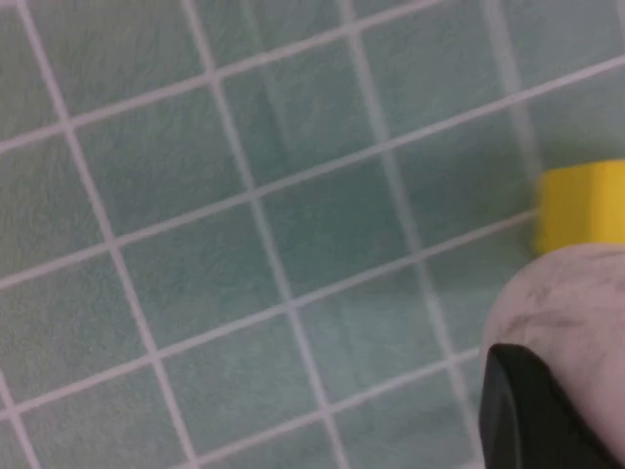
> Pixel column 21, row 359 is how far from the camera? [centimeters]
20.3
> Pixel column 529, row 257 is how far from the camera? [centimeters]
22.3
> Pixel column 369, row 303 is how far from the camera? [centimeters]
21.7
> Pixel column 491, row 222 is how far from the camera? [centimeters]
22.1
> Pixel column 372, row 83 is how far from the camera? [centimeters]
21.2
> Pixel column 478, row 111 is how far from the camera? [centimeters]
21.8
